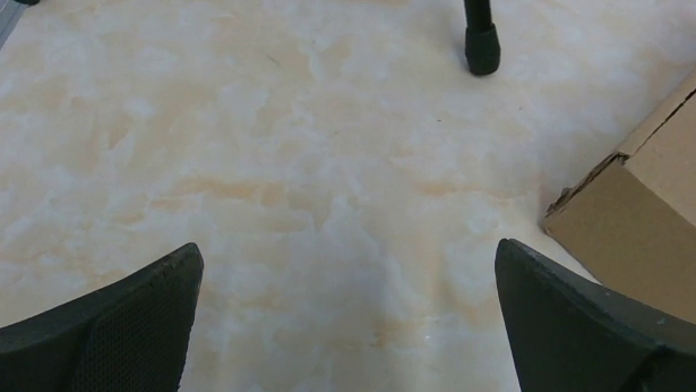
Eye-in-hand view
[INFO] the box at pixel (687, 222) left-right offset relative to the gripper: 0.117m right
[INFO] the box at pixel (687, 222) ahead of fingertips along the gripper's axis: 0.019m
